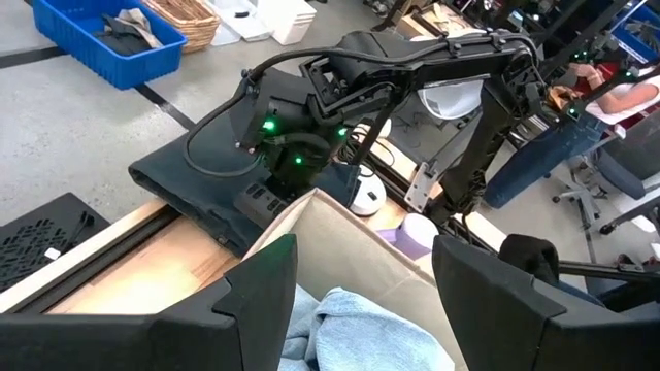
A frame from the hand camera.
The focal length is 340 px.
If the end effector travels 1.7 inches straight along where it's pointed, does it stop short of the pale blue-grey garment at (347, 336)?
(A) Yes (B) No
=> (A)
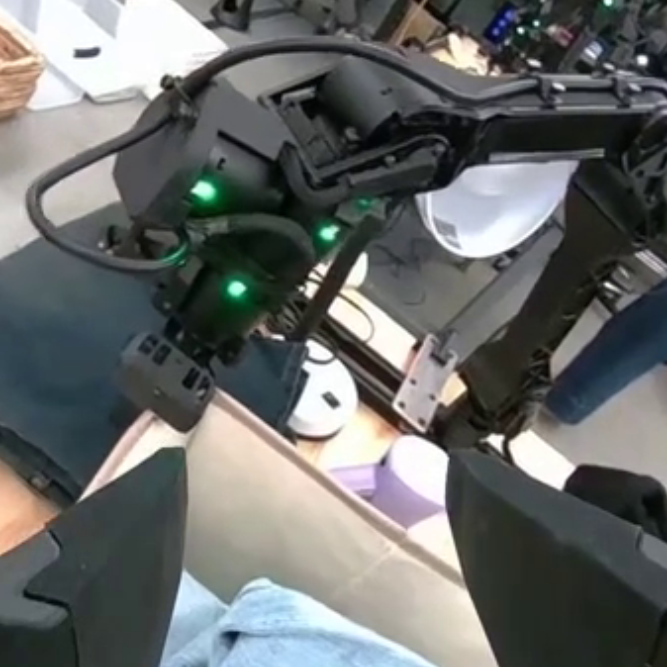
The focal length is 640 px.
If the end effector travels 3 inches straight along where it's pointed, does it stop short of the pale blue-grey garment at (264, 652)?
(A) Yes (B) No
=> (A)
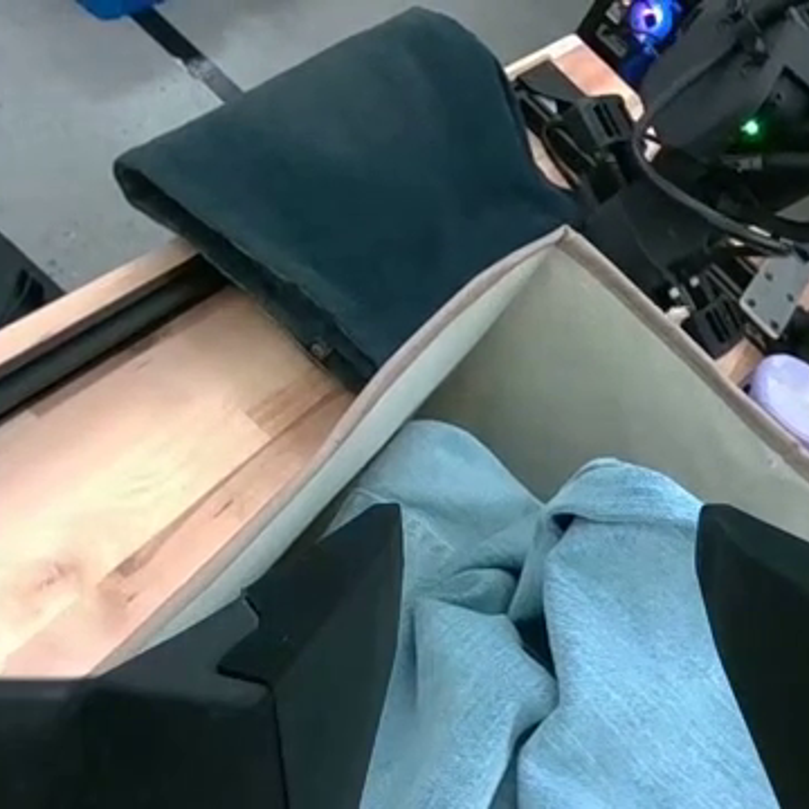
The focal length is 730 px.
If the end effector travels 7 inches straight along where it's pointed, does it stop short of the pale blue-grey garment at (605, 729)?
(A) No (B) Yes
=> (A)
